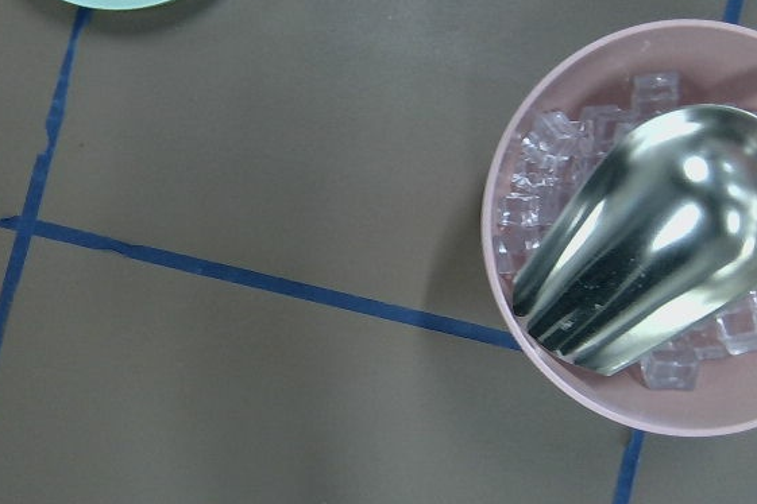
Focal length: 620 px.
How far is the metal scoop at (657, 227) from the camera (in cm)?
31.5
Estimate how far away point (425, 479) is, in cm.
38.6
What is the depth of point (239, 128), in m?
0.394
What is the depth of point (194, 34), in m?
0.397
